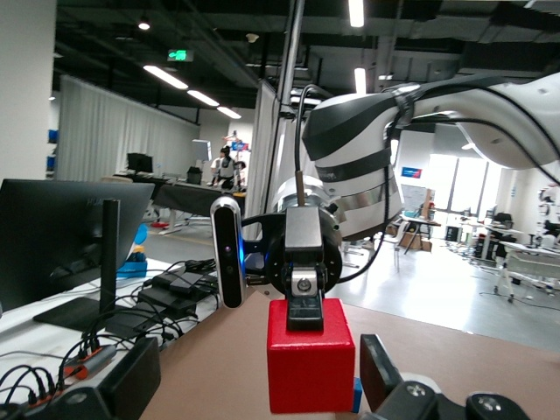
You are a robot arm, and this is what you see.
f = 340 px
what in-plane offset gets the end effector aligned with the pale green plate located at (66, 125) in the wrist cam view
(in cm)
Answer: not found
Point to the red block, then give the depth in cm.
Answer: (311, 366), 25.6 cm
